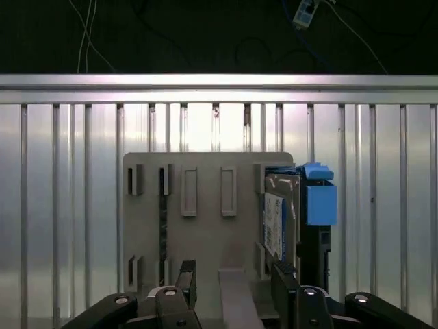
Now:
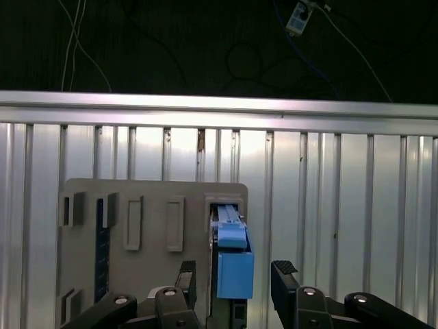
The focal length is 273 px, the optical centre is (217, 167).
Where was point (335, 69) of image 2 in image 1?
[342, 60]
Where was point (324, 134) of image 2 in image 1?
[359, 106]
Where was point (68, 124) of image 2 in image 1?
[124, 103]
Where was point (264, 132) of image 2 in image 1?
[305, 105]
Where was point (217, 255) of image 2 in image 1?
[305, 188]
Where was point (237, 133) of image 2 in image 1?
[280, 107]
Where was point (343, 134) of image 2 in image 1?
[377, 105]
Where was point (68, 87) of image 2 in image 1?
hidden
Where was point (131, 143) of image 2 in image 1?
[181, 119]
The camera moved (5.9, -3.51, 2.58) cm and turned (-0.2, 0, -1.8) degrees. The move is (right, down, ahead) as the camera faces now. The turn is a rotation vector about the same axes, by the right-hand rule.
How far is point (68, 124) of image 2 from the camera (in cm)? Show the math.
In image 1: (124, 103)
Lens distortion: small
Without the rotation = (124, 103) rotated by (0.2, 0, 1.8) degrees = (126, 99)
Shift in x = 126 - 68 = 58 px
Pixels from centre = 126 - 217 = -91 px
Depth = (focal length * move right - pixels from centre * move ahead) / shift = (273 * 5.9 - (-91) * 2.58) / 58 = (1610.7 - (-234.78)) / 58 = 1845.48 / 58 = 31.8 cm
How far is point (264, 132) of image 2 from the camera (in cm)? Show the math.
In image 1: (305, 105)
Lens distortion: small
Without the rotation = (305, 105) rotated by (0.2, 0, 1.8) degrees = (307, 107)
Shift in x = 307 - 264 = 43 px
Pixels from centre = 307 - 217 = 90 px
Depth = (focal length * move right - pixels from centre * move ahead) / shift = (273 * 5.9 - 90 * 2.58) / 43 = (1610.7 - 232.2) / 43 = 1378.5 / 43 = 32.1 cm
